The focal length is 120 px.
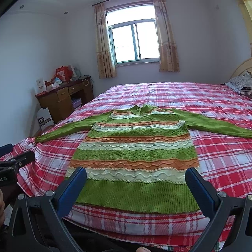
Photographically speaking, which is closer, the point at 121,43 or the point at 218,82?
the point at 218,82

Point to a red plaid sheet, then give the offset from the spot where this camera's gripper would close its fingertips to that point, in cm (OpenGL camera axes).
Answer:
(231, 166), offset (27.9, -6.6, -9.2)

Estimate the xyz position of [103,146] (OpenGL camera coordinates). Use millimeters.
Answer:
(-80, -72, -410)

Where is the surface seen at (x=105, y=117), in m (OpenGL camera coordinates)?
(-0.115, 0.049, -0.650)

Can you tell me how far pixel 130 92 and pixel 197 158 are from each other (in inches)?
37.43

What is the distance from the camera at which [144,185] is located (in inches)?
10.09

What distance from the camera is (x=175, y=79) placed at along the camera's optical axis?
2065mm

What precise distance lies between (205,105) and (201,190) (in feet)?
2.340

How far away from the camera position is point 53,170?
0.359 meters

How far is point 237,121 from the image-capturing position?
399 mm

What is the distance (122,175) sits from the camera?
11.56 inches

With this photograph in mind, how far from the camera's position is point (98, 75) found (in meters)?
2.427

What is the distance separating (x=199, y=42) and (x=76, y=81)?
2500 mm

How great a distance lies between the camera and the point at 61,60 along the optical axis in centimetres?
213.3

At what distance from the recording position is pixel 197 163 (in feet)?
0.868

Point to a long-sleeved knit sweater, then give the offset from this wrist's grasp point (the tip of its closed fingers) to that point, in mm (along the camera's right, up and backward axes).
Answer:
[134,151], offset (15, -35, -239)

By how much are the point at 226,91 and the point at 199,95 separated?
1.670 feet

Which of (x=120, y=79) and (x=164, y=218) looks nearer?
(x=164, y=218)

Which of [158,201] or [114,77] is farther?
[114,77]
